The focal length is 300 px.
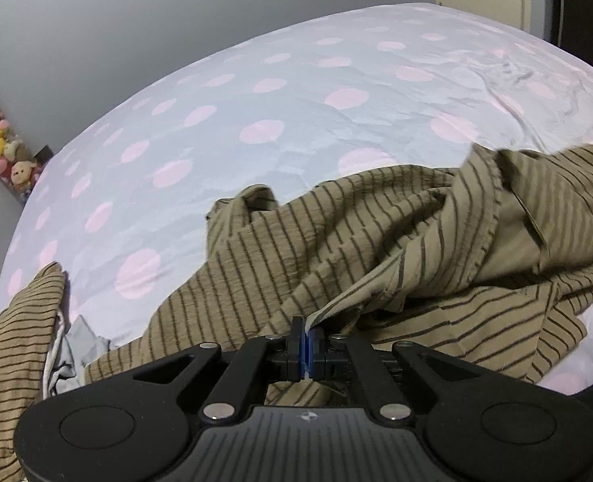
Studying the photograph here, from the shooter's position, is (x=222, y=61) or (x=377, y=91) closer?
(x=377, y=91)

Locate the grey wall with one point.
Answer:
(105,36)

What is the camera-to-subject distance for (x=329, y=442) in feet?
0.162

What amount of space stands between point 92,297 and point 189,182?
16.3 cm

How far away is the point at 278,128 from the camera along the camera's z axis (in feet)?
1.116

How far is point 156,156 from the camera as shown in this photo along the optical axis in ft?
1.279

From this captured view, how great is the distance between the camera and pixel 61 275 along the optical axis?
301 mm

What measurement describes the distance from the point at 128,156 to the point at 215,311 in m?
0.364

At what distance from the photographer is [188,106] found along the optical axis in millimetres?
481

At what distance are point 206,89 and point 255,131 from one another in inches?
10.25

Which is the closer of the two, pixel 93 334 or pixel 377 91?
pixel 93 334

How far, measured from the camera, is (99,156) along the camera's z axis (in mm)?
486

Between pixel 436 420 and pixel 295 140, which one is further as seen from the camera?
pixel 295 140

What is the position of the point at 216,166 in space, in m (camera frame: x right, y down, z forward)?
(-0.089, -0.084, 0.325)

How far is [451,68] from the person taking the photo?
14.32 inches

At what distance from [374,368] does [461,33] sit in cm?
70.9

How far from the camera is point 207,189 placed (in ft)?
0.998

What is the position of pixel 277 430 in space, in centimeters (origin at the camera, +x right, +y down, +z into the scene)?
(-0.4, 3.8, 5.3)
